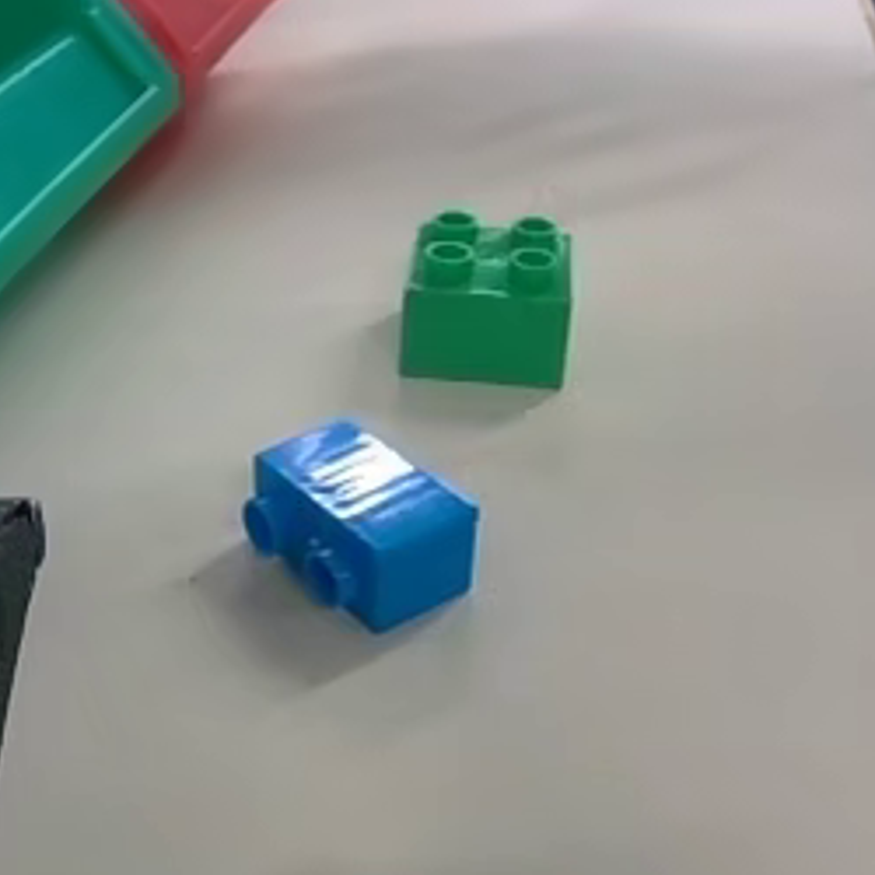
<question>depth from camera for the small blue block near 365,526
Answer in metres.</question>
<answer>0.199 m</answer>
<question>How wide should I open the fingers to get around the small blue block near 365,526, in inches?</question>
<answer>1.0 in</answer>
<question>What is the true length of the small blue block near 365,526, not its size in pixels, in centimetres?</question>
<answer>3.8 cm</answer>
